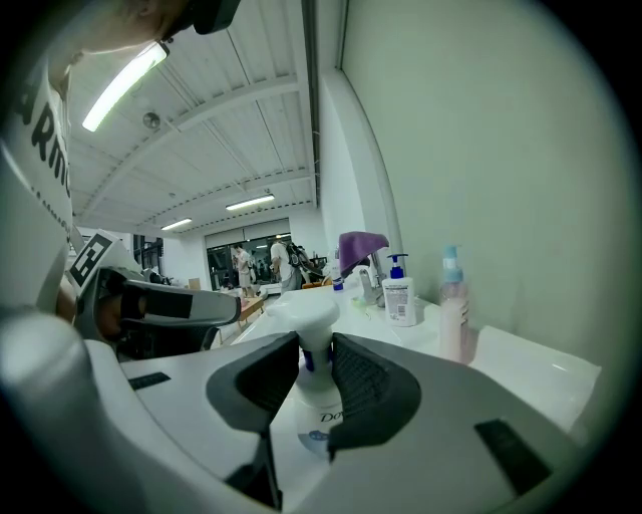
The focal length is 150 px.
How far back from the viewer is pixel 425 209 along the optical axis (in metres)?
0.514

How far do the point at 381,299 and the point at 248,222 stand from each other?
13.466 ft

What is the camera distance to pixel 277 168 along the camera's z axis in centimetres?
264.0

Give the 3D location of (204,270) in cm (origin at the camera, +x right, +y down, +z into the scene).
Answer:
(-309.4, 32.5, 352.7)

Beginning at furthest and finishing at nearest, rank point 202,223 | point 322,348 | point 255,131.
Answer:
point 202,223, point 255,131, point 322,348

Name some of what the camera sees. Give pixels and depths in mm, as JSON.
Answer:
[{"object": "pink spray bottle", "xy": [452, 314], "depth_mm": 160}, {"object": "purple cloth", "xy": [362, 248], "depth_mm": 460}]

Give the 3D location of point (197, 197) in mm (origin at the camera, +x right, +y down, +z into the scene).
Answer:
(-2746, -1383, 2751)

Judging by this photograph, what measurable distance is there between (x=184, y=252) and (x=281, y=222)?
2.934 metres

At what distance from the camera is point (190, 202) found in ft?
9.279

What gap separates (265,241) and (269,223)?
0.489 meters

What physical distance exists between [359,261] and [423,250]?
340 mm

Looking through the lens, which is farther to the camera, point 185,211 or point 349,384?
point 185,211

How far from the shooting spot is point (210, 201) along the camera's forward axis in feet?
9.237

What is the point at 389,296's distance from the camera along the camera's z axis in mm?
324

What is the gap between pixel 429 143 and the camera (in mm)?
384

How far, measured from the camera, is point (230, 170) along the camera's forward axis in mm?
2173

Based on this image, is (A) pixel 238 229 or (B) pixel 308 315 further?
(A) pixel 238 229

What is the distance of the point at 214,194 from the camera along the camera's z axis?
279.8 centimetres
